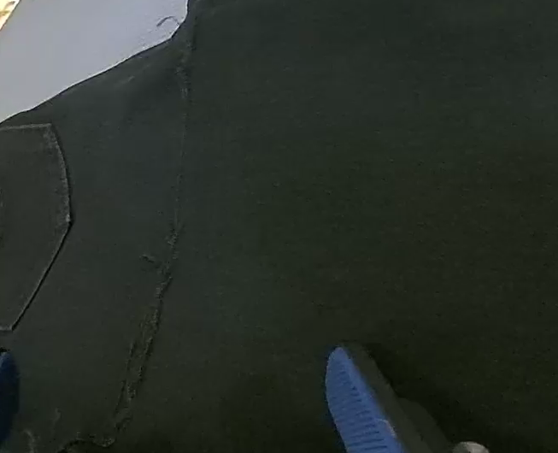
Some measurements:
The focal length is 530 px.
how far away is the pants at pixel (433, 164) from the camera in this shot
Round it. Answer in a sentence. That's 13 cm.
Find the real distance, not the image one, between the pants at pixel (433, 164) and the spot at (71, 150). Round it. Tell me briefly. Approximately 17 cm.
From the camera, how far is the spot at (34, 448)? Round it. Answer in a sentence. The spot at (34, 448) sits about 18 cm away.
How far into the scene is the spot at (466, 331), counting from the camera? Round it. Answer in a sentence. I'd say 11 cm.
What is the direct line distance between the spot at (309, 257) and the spot at (447, 41)? Round it. Tell me briefly. Just about 7 cm.
Measure the straight-line distance from the spot at (132, 448) to the spot at (34, 448). Round it. Answer in a sentence. I get 5 cm.
